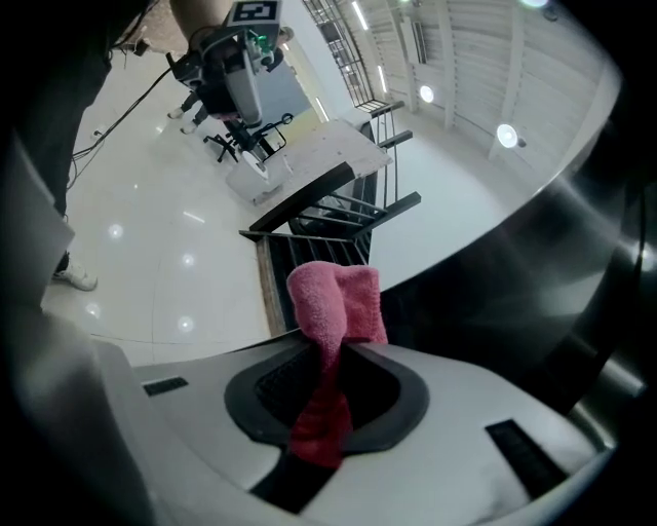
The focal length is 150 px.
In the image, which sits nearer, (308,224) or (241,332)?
(241,332)

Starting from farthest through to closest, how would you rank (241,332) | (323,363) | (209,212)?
(209,212), (241,332), (323,363)

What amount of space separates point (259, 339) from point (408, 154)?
190.53 inches

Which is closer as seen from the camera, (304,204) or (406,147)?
(304,204)

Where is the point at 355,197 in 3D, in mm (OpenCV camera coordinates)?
(481, -1079, 2705)

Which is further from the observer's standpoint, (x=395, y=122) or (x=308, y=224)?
(x=395, y=122)

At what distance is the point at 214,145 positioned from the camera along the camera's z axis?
1652 millimetres

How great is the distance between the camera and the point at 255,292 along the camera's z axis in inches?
51.68

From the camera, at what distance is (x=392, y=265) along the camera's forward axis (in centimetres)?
298.6

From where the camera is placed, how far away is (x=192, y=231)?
1.00 m

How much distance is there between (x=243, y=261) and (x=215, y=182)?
1051 mm

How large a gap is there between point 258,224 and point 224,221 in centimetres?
36.7

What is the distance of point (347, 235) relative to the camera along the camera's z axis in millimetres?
2439

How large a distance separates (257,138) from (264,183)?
34.81 inches

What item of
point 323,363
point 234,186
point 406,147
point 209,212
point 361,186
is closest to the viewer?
point 323,363

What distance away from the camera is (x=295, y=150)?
2265 millimetres

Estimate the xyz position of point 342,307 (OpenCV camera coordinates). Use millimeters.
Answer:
(9, 35, 101)

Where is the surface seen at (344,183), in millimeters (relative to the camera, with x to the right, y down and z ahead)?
(149, -732, 1452)

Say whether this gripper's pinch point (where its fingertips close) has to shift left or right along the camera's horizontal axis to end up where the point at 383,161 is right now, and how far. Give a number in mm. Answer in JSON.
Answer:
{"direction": "right", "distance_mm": 609}

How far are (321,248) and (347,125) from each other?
2.00 m

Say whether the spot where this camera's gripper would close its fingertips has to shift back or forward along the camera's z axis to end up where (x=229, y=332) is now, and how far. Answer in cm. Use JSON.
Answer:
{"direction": "forward", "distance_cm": 80.8}

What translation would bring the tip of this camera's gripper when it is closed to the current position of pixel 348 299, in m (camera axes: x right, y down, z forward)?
(0.021, -0.022, 0.001)

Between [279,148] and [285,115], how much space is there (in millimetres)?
944

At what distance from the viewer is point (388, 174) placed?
8.975 feet

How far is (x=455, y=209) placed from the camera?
2710 millimetres

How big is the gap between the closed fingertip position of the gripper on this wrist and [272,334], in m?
1.31

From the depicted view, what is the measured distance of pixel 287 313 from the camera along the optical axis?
1.31 meters
